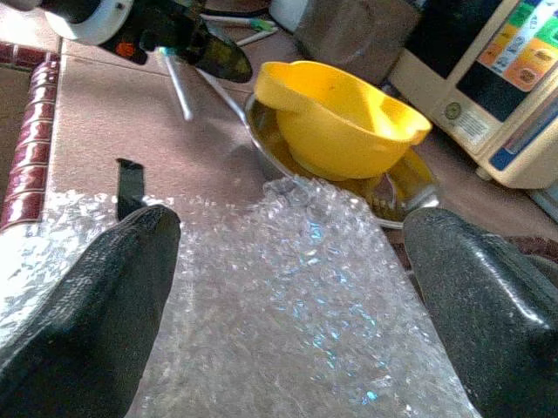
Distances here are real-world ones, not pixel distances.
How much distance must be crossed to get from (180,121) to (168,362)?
7.30 inches

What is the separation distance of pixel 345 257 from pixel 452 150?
32.1cm

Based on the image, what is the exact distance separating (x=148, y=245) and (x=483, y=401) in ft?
0.25

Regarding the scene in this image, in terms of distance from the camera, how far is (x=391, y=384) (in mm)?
127

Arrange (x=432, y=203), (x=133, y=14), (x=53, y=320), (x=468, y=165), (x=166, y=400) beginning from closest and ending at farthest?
(x=53, y=320) < (x=166, y=400) < (x=133, y=14) < (x=432, y=203) < (x=468, y=165)

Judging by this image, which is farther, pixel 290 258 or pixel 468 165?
pixel 468 165

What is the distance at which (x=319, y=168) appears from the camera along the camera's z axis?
9.87 inches

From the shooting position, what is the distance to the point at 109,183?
18.8 centimetres

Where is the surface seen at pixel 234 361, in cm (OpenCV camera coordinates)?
(-1.5, 5.4, 11.8)

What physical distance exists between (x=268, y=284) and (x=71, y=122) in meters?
0.16

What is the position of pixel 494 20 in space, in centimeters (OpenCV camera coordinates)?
(22.0, -18.4, 35.3)

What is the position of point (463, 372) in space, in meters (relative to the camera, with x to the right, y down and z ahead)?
(0.039, 0.035, 0.072)

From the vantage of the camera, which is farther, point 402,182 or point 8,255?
point 402,182

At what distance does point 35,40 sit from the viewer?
265 mm

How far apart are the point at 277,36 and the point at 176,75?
23.6 cm

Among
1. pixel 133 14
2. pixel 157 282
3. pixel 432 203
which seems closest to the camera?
pixel 157 282

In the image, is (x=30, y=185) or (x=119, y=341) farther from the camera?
(x=30, y=185)

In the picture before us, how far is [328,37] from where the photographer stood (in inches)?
16.45

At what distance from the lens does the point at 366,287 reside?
15.4 cm

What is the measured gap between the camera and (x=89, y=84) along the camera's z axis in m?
0.25

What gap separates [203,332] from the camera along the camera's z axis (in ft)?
0.40

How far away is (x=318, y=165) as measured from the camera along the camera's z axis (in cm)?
24.8

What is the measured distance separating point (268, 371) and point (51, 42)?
294 millimetres
